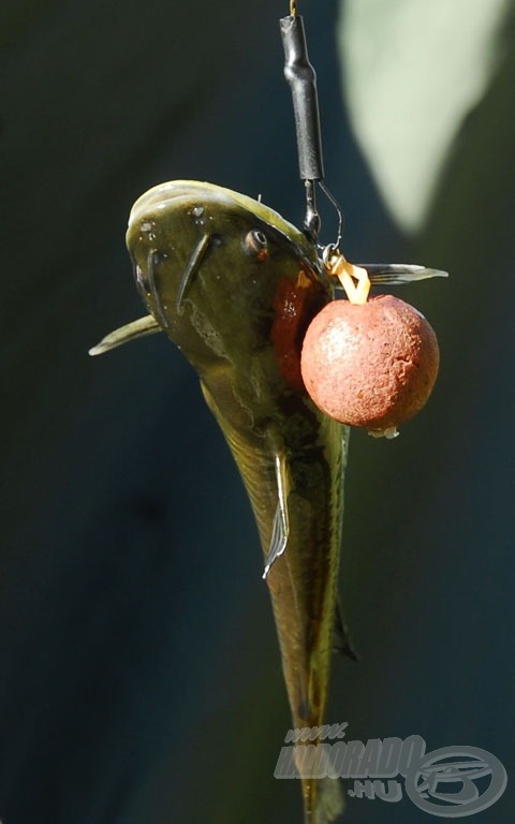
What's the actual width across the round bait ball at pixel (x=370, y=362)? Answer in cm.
1.9
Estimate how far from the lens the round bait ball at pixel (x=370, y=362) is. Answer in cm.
19.4
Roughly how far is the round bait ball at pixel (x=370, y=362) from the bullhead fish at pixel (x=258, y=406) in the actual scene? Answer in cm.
3.2
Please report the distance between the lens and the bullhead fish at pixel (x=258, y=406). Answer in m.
0.221
